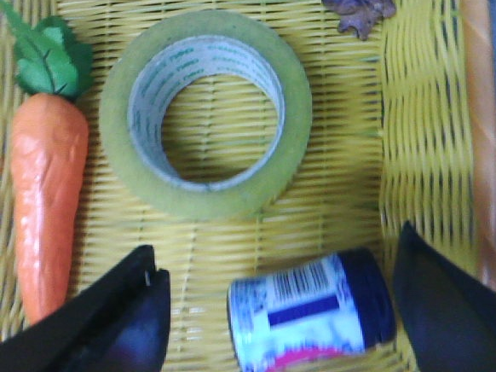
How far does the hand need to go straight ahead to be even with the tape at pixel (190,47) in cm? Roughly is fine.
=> around 14 cm
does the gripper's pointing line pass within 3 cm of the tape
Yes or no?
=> no
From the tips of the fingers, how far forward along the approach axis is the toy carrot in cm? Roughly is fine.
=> around 13 cm
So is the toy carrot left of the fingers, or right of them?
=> left
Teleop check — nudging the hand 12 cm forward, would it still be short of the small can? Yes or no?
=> no
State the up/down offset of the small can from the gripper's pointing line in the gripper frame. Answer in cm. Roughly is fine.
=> 7 cm down
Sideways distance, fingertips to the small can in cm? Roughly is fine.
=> 2 cm right
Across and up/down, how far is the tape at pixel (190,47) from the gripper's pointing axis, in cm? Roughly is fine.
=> 5 cm left, 5 cm up
